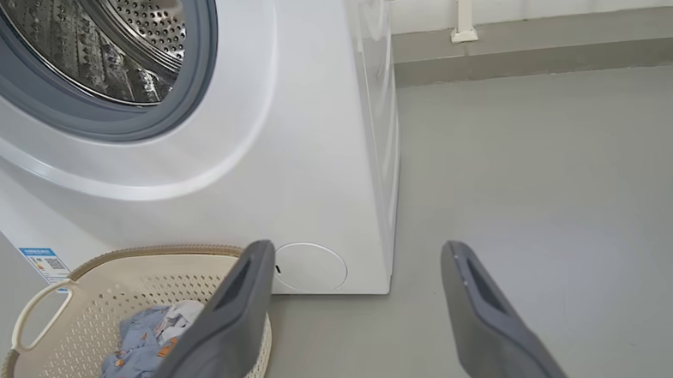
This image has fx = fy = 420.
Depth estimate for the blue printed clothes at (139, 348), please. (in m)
Roughly 0.514 m.
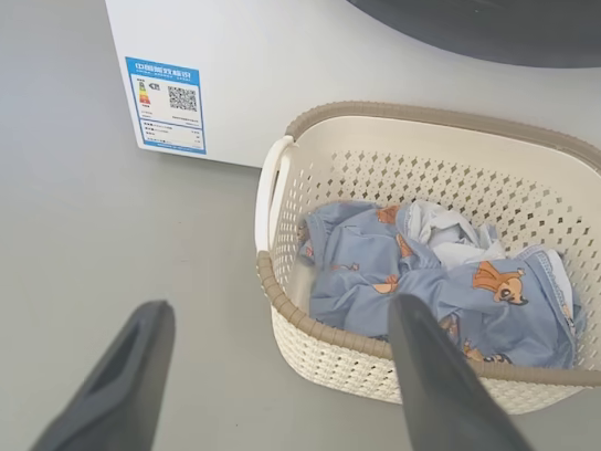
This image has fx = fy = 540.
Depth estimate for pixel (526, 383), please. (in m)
Roughly 0.339 m.
